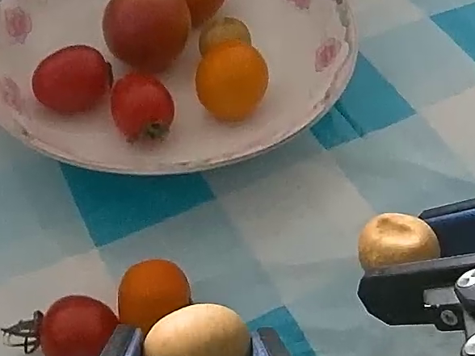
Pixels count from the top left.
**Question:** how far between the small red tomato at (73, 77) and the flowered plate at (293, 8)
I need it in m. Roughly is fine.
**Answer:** 0.12 m.

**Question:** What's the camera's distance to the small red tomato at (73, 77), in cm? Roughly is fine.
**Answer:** 26 cm.

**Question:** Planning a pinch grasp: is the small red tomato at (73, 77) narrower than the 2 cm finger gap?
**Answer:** No.

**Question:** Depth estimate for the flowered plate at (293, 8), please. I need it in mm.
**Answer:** 300 mm.

